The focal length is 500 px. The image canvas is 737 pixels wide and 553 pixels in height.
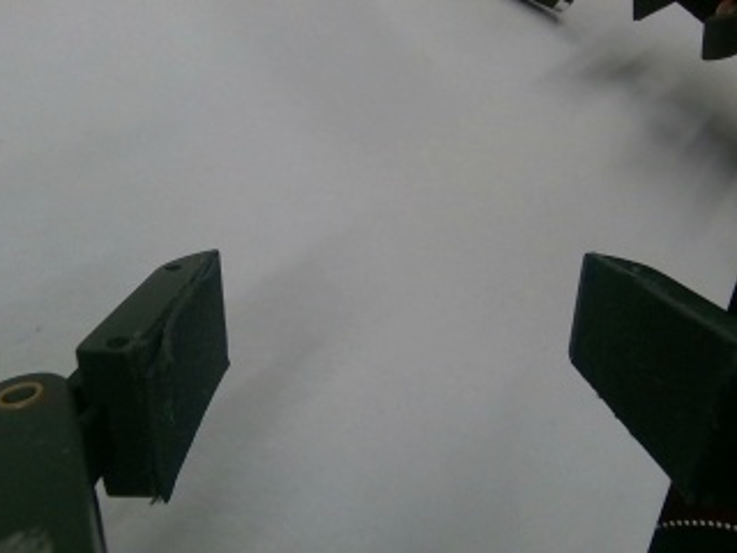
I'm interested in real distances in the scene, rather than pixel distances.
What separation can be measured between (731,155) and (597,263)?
351 millimetres

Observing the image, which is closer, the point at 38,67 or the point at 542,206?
the point at 38,67

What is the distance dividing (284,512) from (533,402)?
10.2cm

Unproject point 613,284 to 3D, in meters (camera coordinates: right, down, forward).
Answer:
(0.044, 0.001, 0.092)

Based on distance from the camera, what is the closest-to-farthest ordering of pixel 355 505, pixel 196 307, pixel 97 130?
pixel 196 307 → pixel 355 505 → pixel 97 130

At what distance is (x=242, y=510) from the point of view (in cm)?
13.4

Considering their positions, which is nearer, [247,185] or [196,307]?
[196,307]

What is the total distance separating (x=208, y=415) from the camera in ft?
0.464

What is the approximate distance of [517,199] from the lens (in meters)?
0.245

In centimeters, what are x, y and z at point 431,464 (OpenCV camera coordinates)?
(2.0, 6.1, 16.2)

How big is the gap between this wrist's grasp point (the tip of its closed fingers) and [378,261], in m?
0.081

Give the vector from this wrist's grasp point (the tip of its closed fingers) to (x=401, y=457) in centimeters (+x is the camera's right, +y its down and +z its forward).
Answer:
(0.5, 5.5, 4.7)

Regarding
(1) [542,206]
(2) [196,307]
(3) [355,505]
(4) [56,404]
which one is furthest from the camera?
(1) [542,206]

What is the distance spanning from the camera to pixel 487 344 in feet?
0.641

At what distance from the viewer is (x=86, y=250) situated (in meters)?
0.149

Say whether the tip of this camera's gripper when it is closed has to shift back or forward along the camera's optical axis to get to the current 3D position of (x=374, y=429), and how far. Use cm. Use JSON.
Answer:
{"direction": "forward", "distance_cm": 4.8}

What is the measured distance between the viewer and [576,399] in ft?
0.658

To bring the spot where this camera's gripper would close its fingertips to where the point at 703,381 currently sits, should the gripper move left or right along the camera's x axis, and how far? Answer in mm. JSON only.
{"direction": "right", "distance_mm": 44}

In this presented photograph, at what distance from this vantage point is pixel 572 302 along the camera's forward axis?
226 mm

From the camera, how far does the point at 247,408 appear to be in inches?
5.78

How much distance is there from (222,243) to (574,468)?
0.150m

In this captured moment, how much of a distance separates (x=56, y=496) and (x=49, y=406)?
1.7 cm

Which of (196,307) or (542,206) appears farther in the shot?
(542,206)

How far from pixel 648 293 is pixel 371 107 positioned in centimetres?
17.7

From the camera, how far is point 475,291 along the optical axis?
206 millimetres

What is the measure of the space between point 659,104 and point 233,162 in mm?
318

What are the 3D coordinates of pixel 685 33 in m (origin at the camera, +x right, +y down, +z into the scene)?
(0.274, -0.211, 0.442)
